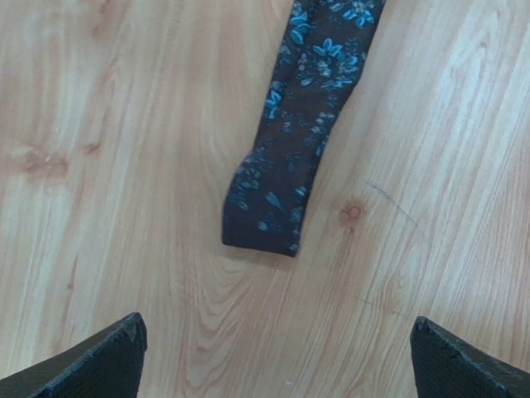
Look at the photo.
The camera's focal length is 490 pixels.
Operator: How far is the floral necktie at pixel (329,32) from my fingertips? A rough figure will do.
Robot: 6 in
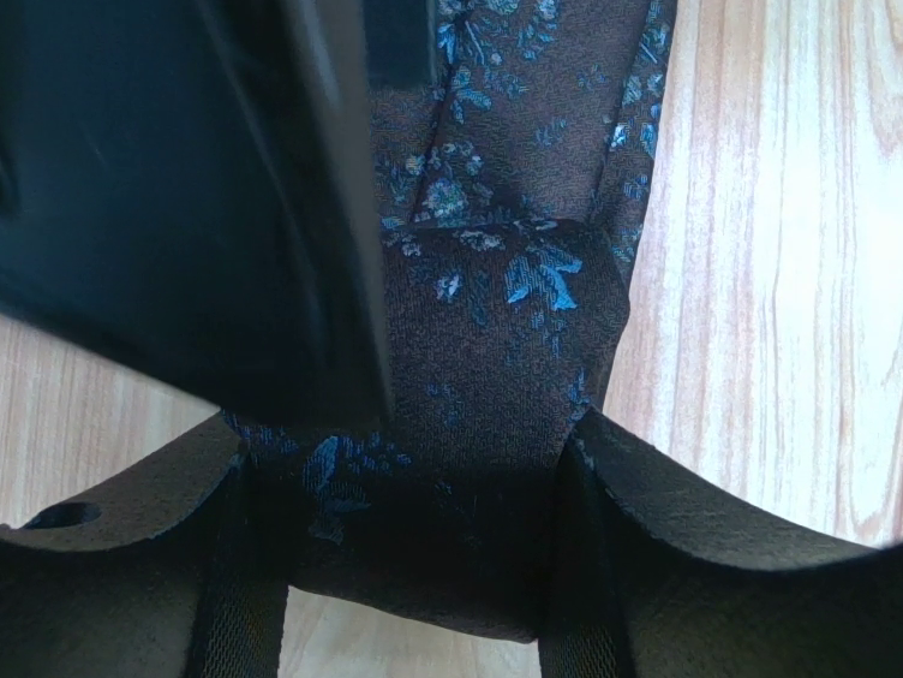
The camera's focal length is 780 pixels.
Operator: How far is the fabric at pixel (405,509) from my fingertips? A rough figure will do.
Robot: 2 in
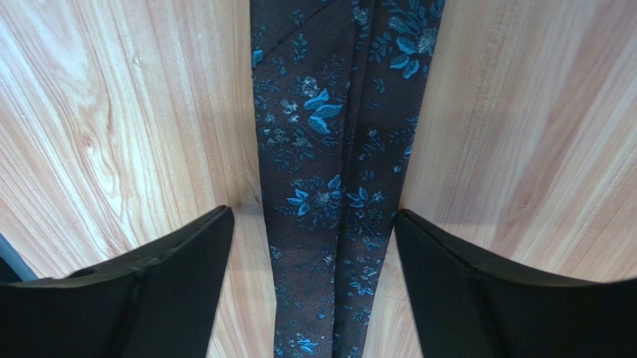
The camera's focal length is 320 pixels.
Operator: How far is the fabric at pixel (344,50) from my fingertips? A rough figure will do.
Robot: 3 in
